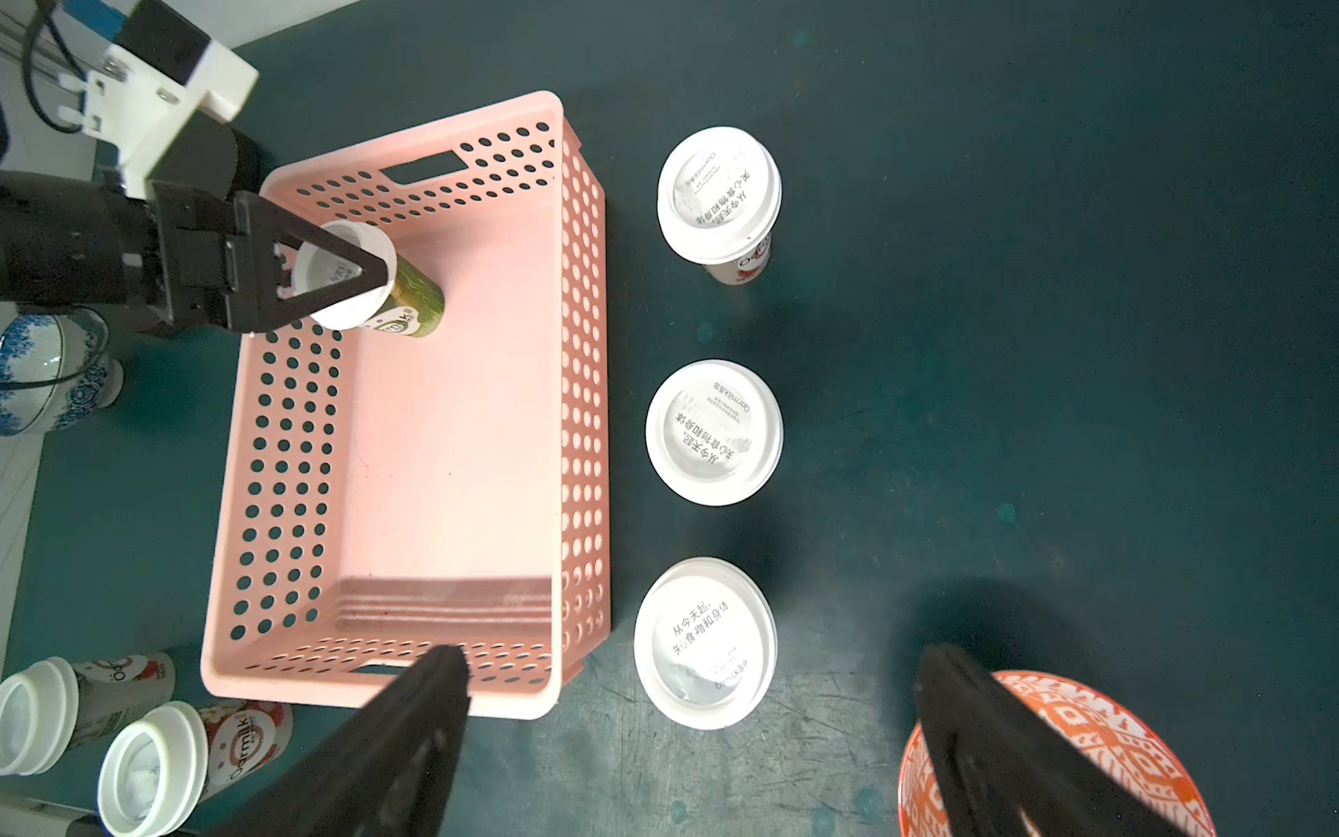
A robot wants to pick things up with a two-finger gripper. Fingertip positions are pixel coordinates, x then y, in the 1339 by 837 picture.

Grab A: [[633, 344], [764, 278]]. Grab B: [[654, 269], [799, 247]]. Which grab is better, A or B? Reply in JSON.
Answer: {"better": "B", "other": "slips"}

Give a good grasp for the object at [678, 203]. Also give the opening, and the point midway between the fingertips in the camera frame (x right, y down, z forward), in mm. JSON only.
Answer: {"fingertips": [[657, 248], [795, 193]], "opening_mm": 90, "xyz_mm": [28, -111, 295]}

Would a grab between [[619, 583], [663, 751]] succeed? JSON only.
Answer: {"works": false, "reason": "slips"}

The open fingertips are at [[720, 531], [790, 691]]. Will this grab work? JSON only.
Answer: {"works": true}

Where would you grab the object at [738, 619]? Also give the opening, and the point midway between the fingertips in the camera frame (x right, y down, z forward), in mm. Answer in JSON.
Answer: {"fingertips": [[651, 568], [780, 695]], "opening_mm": 90, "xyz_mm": [18, 111, 255]}

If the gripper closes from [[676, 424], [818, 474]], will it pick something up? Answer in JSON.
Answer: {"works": false, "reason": "finger_hits_object"}

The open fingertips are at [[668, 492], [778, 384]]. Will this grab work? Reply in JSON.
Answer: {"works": true}

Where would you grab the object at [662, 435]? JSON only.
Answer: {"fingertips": [[676, 504], [766, 371]]}

